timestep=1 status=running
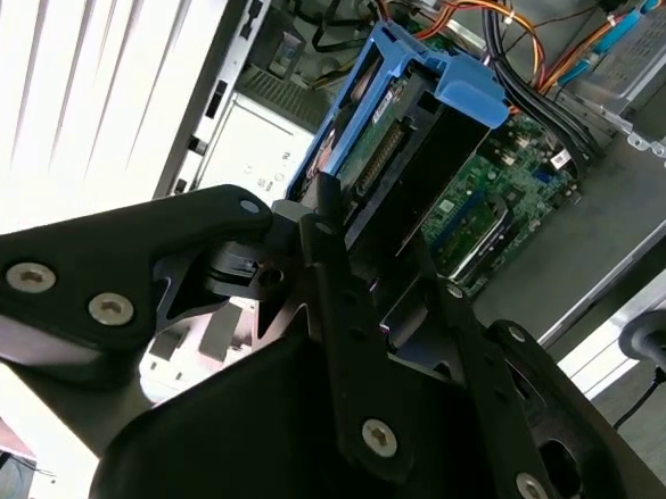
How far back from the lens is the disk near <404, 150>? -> From the viewpoint of this photo, the disk near <404, 150> is 12.7 cm away.
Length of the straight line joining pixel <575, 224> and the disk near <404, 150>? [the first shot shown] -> The straight-line distance between pixel <575, 224> and the disk near <404, 150> is 38.2 cm.
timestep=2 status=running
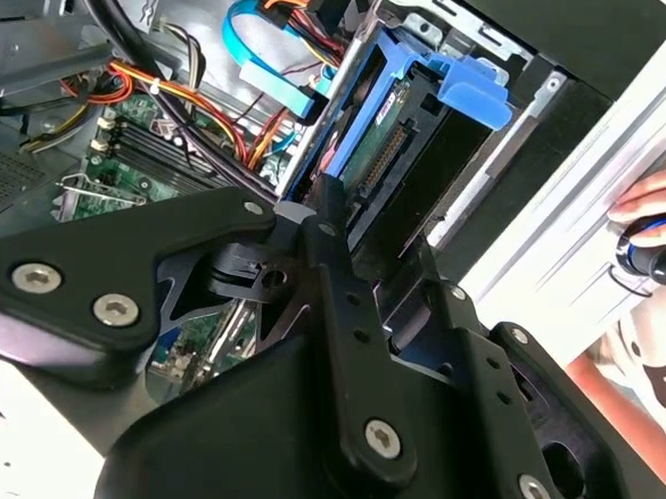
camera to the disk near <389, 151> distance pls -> The z-distance from the camera to the disk near <389, 151> is 13.7 cm.
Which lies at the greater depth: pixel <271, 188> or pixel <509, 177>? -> Between pixel <271, 188> and pixel <509, 177>, the object deeper in the scene is pixel <271, 188>.
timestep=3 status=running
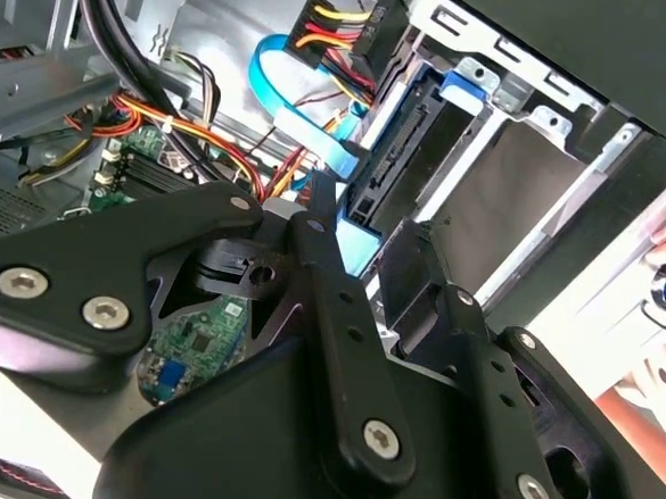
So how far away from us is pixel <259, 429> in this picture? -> Relative to the camera, pixel <259, 429> sits at a depth of 6.4 cm.
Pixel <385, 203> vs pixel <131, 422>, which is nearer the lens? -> Between pixel <385, 203> and pixel <131, 422>, the lens is nearest to pixel <131, 422>.
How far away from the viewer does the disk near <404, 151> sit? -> The camera sees the disk near <404, 151> at a depth of 18.9 cm.
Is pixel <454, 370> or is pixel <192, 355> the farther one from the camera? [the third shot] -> Looking at pixel <454, 370> and pixel <192, 355>, the one further back is pixel <192, 355>.
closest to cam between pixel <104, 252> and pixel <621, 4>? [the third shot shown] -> Comparing pixel <104, 252> with pixel <621, 4>, the nearer to the camera is pixel <104, 252>.
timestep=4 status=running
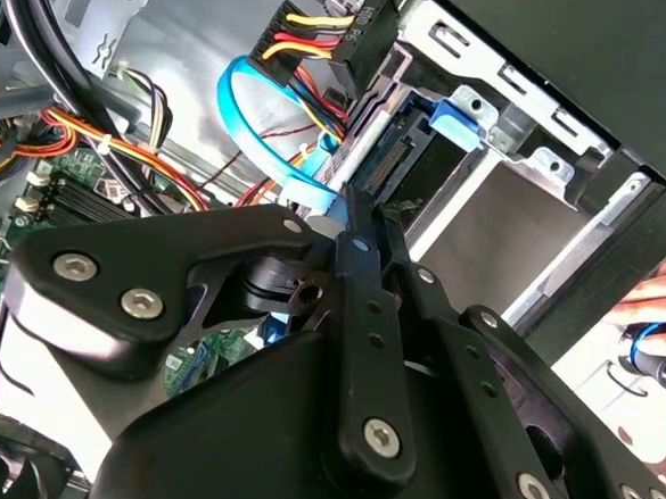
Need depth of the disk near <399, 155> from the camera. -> The estimated depth of the disk near <399, 155> from the camera is 15.9 cm.
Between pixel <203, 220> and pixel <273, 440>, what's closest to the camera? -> Comparing pixel <203, 220> with pixel <273, 440>, the nearer to the camera is pixel <273, 440>.
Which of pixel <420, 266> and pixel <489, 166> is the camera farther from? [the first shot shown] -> Of pixel <420, 266> and pixel <489, 166>, the one farther from the camera is pixel <489, 166>.
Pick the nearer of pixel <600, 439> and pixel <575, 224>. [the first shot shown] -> Between pixel <575, 224> and pixel <600, 439>, the nearer to the camera turns out to be pixel <600, 439>.
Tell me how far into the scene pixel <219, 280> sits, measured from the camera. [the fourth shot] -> Measured from the camera, pixel <219, 280> is 9.8 cm away.
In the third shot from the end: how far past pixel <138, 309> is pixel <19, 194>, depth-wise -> The camera's distance to pixel <19, 194> is greater than its distance to pixel <138, 309> by 25.2 cm.
